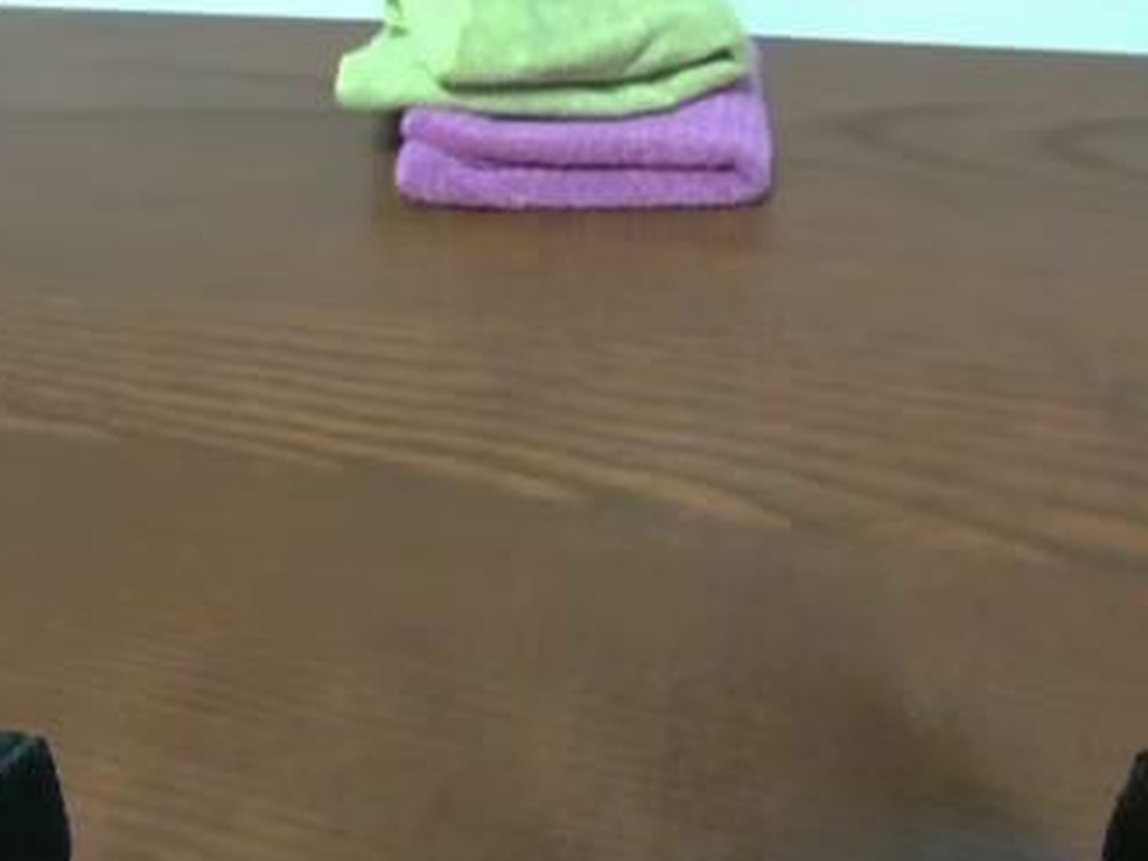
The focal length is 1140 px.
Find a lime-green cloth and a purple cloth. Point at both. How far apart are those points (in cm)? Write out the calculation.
Lime-green cloth: at (586, 26), depth ≈ 47.6 cm
Purple cloth: at (680, 155), depth ≈ 45.8 cm
Offset across the image ≈ 6.9 cm
Depth offset = 47.6 - 45.8 = 1.8 cm
Total distance = sqrt(offset across the image^2 + depth offset^2) = sqrt(6.9^2 + 1.8^2) = 7.1 cm
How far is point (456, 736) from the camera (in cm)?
28.1
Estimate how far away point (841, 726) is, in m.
0.277
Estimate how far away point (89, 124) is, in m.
0.568
